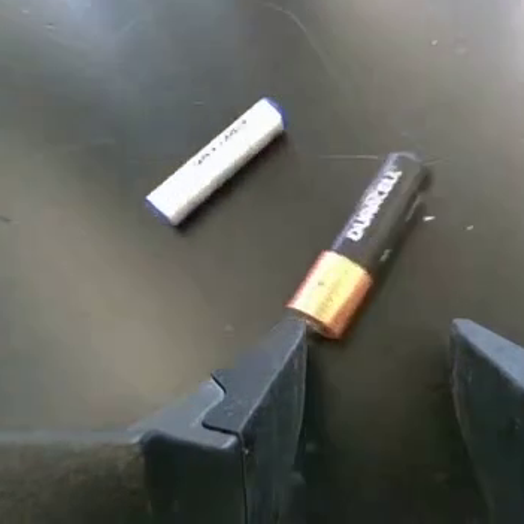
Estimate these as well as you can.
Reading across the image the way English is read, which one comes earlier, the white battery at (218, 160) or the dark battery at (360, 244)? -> the white battery
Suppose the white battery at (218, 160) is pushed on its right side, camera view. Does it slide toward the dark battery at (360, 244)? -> no
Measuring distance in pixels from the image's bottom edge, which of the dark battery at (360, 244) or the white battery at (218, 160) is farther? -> the white battery
